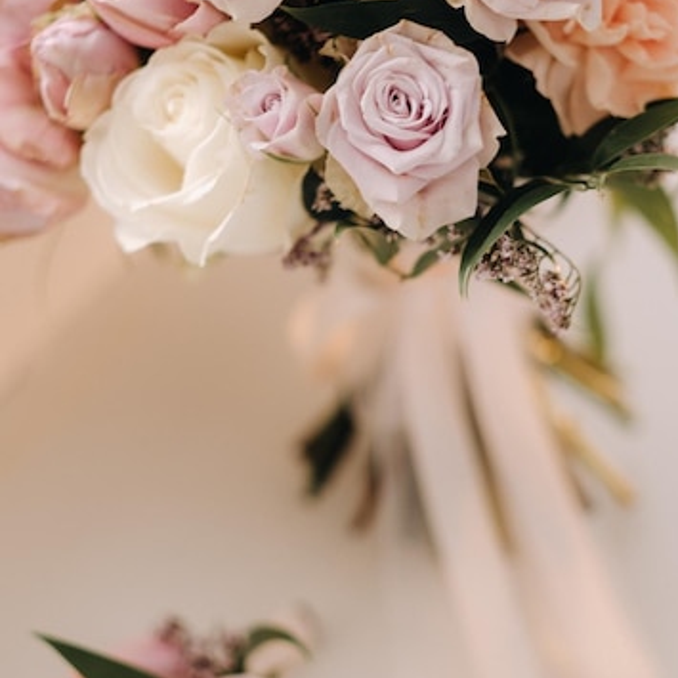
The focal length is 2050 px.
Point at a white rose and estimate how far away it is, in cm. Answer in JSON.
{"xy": [190, 155], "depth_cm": 55.0}
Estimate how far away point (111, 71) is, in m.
0.560
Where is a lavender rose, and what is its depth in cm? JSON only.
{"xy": [411, 128], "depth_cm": 51.2}
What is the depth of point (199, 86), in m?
0.544
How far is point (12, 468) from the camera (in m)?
0.775
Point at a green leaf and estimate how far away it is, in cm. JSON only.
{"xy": [382, 18], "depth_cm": 53.0}
